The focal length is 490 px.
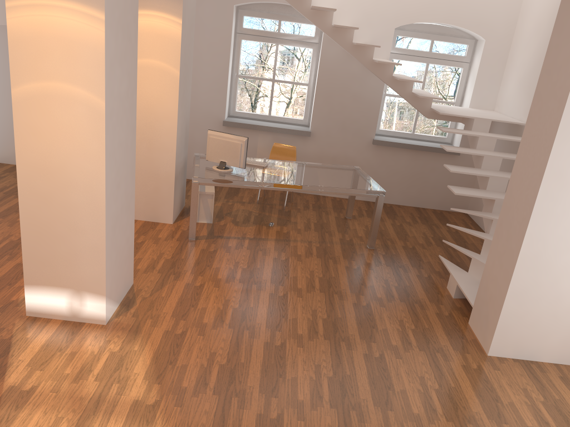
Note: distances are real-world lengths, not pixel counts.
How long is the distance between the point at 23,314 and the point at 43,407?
1123 mm

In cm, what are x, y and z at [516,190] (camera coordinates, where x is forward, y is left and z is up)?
(401, -188, 19)

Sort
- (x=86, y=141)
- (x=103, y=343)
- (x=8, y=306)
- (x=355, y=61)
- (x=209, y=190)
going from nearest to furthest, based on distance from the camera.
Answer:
1. (x=86, y=141)
2. (x=103, y=343)
3. (x=8, y=306)
4. (x=209, y=190)
5. (x=355, y=61)

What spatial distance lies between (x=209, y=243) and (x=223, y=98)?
8.92ft

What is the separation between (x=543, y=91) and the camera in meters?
3.78

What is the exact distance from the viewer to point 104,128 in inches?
133

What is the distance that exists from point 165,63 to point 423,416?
427 centimetres

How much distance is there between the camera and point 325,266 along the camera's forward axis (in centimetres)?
541

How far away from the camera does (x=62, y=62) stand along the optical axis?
324 centimetres

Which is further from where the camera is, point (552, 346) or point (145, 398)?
point (552, 346)

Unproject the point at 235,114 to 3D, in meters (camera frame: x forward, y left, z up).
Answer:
(7.78, 0.79, 1.56)

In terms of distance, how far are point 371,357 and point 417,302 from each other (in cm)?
117

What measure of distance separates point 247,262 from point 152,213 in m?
1.49

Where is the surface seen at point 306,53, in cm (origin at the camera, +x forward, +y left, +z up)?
(913, -41, 296)

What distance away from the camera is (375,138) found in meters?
7.54

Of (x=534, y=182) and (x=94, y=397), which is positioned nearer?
(x=94, y=397)

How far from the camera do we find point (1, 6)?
21.2 ft

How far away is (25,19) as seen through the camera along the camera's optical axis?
3155 millimetres

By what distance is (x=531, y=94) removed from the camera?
6.26 m

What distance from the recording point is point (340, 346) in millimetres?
4035

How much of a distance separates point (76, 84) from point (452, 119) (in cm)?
506

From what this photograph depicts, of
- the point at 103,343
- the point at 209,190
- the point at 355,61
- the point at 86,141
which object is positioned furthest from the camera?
the point at 355,61

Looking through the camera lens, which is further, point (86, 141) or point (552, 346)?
point (552, 346)
